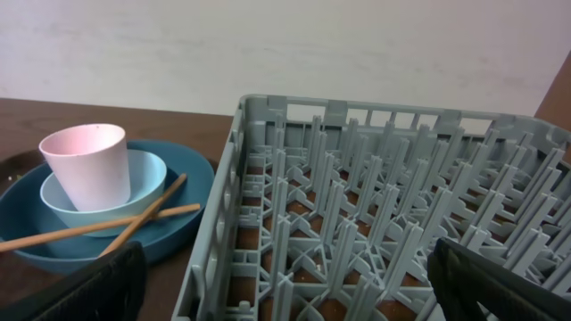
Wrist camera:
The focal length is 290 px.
Q1. If the pink cup stays perfectly still, does the gripper have to move to the right to line up with it? (yes/no)
A1. No

Q2. Would moving the gripper ahead by 70 mm leave its fingertips short of the pink cup? (yes/no)
A2. Yes

Q3. Against the blue plate at (28, 218), is the pink cup down or up in the picture?
A3. Up

Q4. Tell me: right or left, which direction moves the gripper toward the blue plate at (28, 218)?
A4. Left

Q5. do the fingertips overshoot the blue plate at (28, 218) when the gripper goes 80 mm forward? (yes/no)
A5. No

